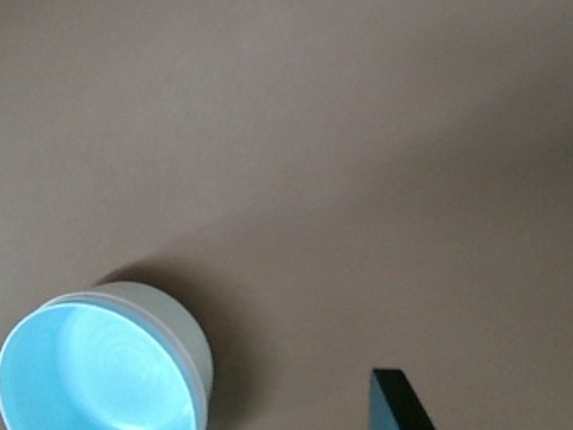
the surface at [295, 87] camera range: 33.5 centimetres
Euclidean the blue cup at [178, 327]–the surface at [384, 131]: 15.2 centimetres
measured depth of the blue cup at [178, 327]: 35.6 centimetres
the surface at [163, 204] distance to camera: 37.1 centimetres
